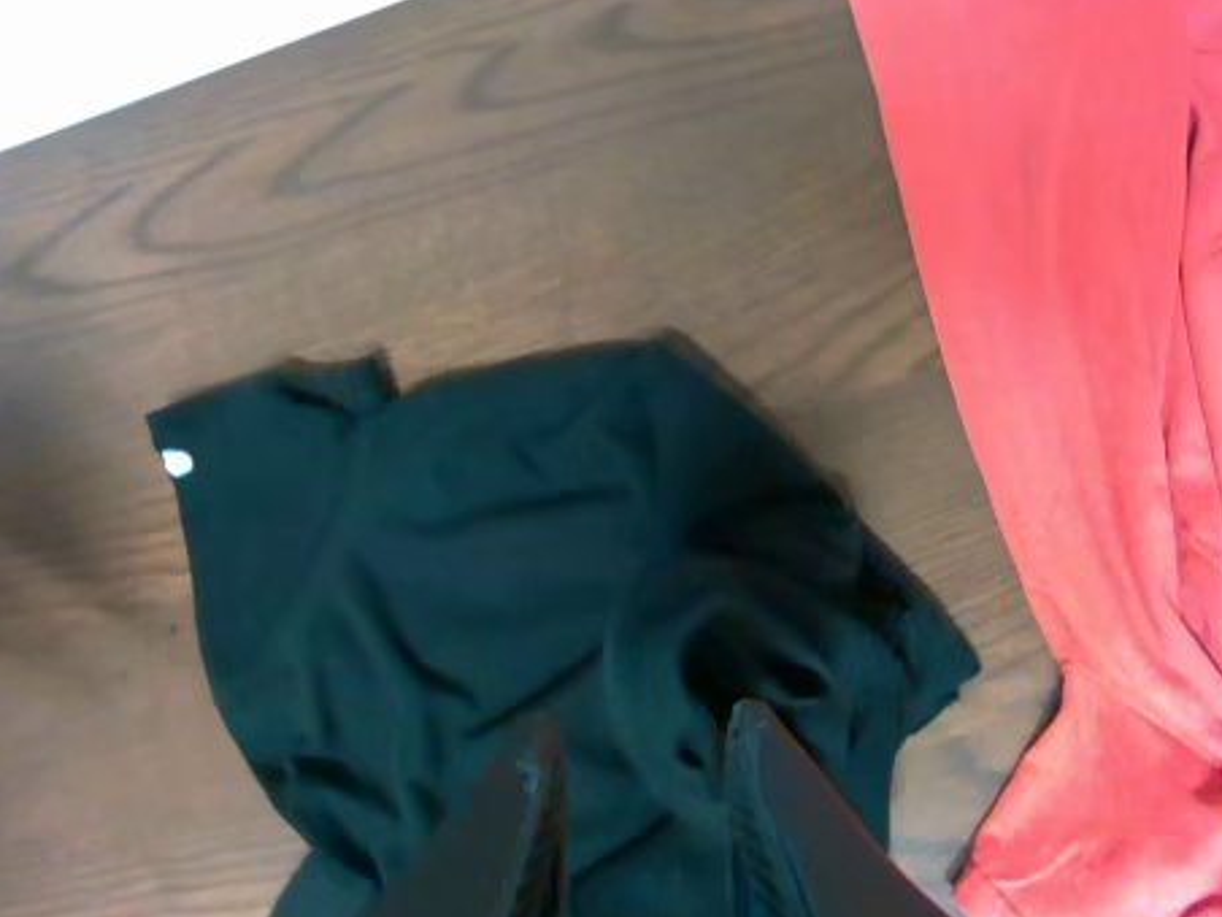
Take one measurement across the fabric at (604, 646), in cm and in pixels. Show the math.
Real size: about 40.0 cm
Edge pixels: (210, 673), (946, 623)
Size in the image = sqrt((946 - 210)^2 + (673 - 623)^2) = 738 px
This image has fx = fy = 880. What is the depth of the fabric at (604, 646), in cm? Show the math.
Distance from the camera = focal length * real size / size in the image = 880 * 40.0 / 738 = 47.7 cm
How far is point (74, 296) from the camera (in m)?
0.579
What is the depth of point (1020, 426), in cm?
44.7
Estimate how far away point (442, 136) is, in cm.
55.5
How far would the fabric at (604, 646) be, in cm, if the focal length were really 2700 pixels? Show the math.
Distance from the camera = focal length * real size / size in the image = 2700 * 40.0 / 738 = 146.3 cm
